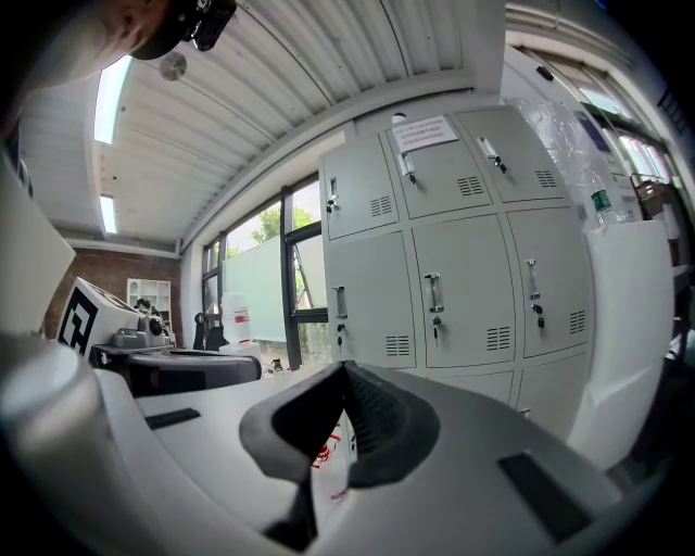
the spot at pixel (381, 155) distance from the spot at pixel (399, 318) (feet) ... 1.9
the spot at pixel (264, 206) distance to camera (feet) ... 6.5
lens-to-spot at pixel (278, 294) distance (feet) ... 5.7
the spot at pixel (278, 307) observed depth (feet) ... 5.7
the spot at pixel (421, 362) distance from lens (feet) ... 1.4
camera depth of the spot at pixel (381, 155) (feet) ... 1.7
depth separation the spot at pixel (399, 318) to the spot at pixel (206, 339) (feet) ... 4.1
